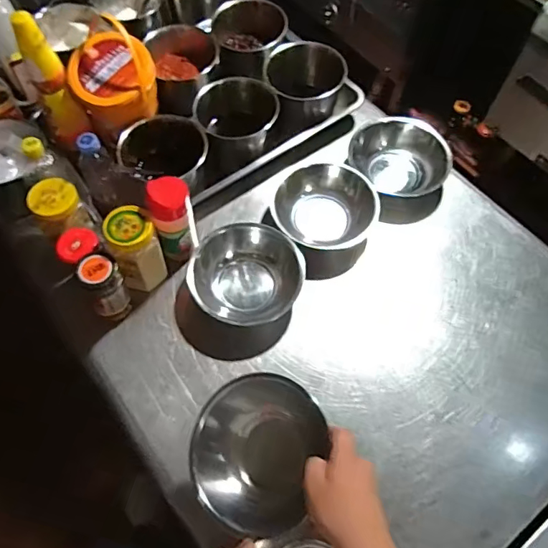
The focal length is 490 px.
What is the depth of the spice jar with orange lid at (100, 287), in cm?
78.3
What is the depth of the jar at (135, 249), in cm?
80.0
